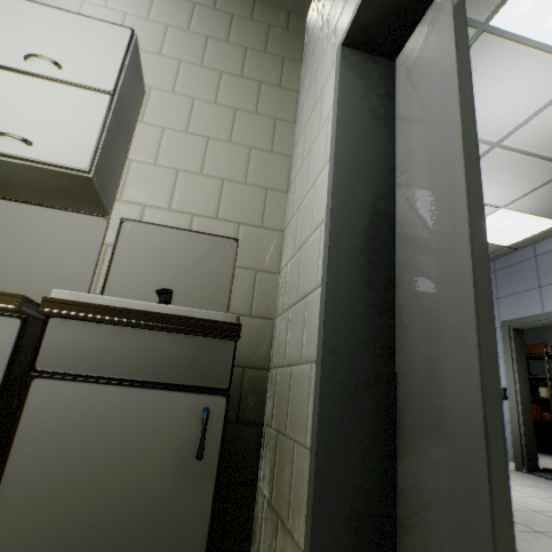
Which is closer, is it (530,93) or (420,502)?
(420,502)

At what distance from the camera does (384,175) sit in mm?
1312

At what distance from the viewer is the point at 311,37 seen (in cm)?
223

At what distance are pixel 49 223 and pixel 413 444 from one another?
1810 mm

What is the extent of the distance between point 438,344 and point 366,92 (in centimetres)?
101

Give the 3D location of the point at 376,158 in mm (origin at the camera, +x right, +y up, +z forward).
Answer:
(372, 436, 1324)

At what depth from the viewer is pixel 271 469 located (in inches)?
59.0

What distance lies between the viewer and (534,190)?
14.0ft

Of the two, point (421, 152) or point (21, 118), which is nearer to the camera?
point (421, 152)

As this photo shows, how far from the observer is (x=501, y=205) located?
15.2 ft

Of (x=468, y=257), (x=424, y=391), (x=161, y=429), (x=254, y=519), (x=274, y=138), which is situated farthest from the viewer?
(x=274, y=138)

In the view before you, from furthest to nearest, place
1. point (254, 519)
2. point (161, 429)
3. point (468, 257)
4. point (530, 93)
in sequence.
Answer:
point (530, 93)
point (254, 519)
point (161, 429)
point (468, 257)

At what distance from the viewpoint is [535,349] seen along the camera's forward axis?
8.95 metres

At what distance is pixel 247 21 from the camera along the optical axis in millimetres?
2404

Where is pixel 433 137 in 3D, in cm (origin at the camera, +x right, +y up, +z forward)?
(49, 43, 111)

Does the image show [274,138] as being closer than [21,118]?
No

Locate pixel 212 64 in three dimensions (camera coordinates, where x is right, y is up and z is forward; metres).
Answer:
(-0.40, 1.33, 2.25)

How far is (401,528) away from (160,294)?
44.2 inches

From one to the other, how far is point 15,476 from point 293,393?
0.85m

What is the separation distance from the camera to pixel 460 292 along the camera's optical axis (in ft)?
2.92

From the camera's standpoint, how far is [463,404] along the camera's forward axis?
0.83m

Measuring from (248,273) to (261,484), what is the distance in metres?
0.97

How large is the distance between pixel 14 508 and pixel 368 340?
109cm
